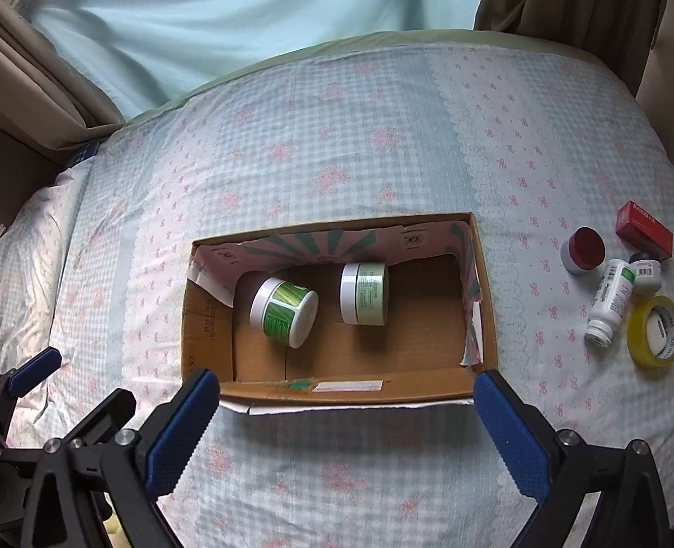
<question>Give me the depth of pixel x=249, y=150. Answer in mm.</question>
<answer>489 millimeters</answer>
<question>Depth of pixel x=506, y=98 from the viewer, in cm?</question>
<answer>39.3 centimeters</answer>
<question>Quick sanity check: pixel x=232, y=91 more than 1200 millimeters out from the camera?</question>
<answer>no</answer>
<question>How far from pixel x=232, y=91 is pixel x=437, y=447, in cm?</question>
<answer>75.0 centimeters</answer>
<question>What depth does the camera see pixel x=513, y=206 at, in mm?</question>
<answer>345 millimeters</answer>
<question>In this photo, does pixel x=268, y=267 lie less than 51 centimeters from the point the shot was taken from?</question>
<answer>yes</answer>
